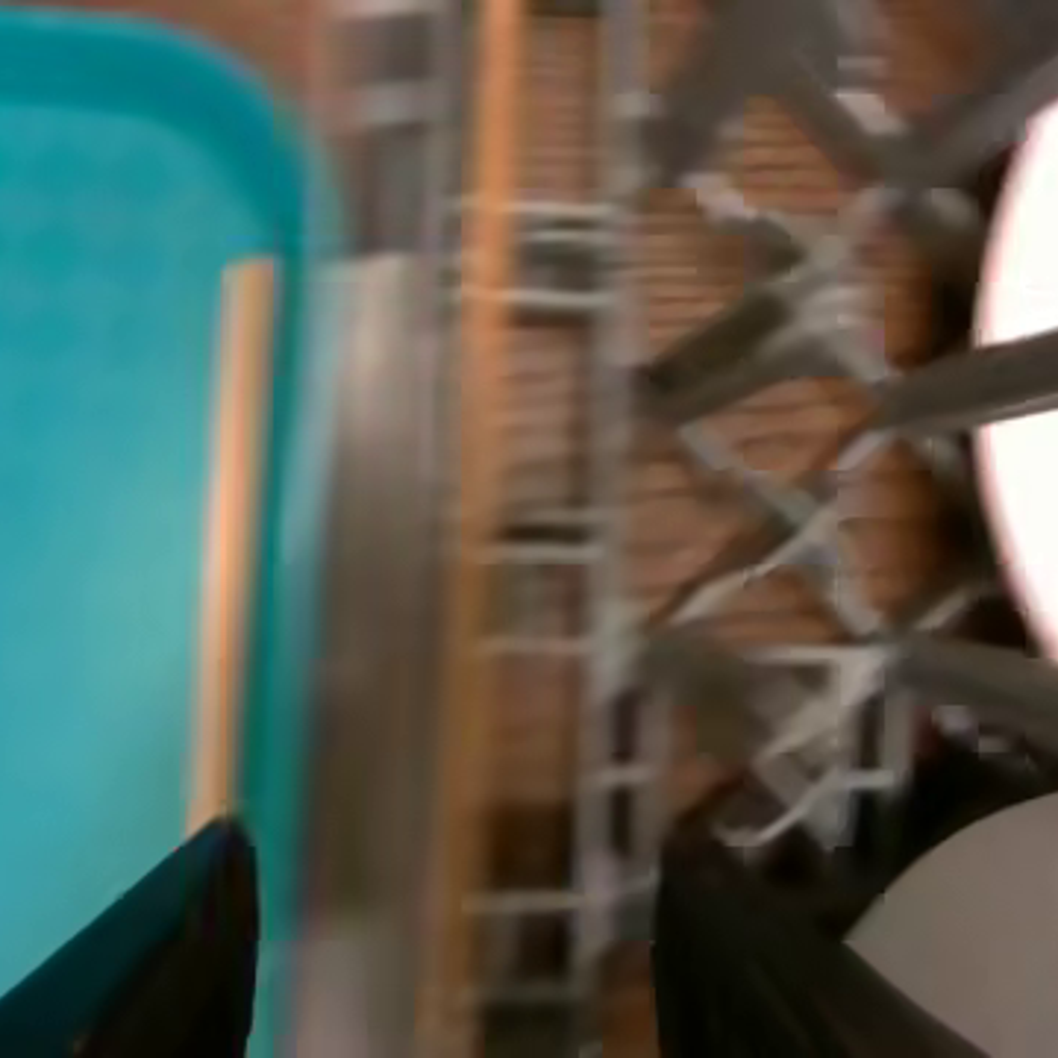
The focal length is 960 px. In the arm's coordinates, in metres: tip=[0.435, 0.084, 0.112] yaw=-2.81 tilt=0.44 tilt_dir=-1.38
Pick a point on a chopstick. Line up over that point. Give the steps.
Chopstick: at (227, 530)
Going straight down, the gripper lands at: (424, 702)
Gap right in the picture ~ -0.041 m
Gap up in the picture ~ 0.034 m
Picture right, in the arm's axes = (cos(yaw), sin(yaw)) = (cos(-2.81), sin(-2.81)) = (-0.946, -0.326)
Picture up, in the arm's axes = (-sin(yaw), cos(yaw)) = (0.326, -0.946)
Move = gap right * picture right + gap up * picture up = -0.041 * (-0.946, -0.326) + 0.034 * (0.326, -0.946) = (0.050, -0.019) m
Target = tip + move = (0.435, 0.084) + (0.050, -0.019) = (0.485, 0.065) m
Distance to move = sqrt(0.050**2 + (-0.019)**2) = 0.053 m
Already lined up (within 0.02 m)? 0.053 >= 0.02, so no
